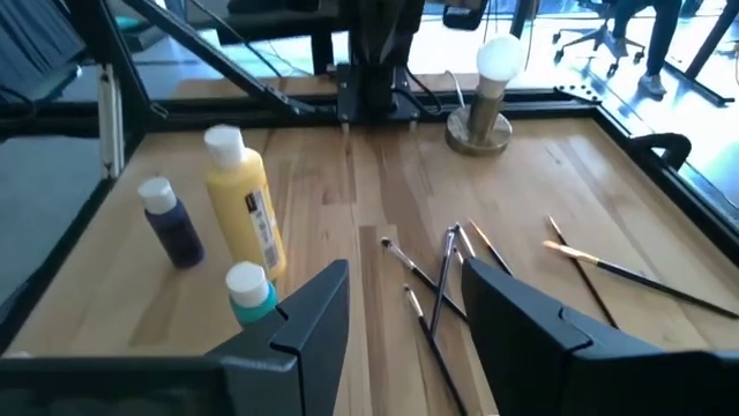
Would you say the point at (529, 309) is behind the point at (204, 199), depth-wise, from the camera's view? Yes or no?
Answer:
No
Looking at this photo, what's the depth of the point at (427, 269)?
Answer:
0.396 m
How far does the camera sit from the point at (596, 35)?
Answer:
2.744 m
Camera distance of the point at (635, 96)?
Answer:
2.461 m
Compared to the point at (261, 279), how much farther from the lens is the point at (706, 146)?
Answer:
1.781 m
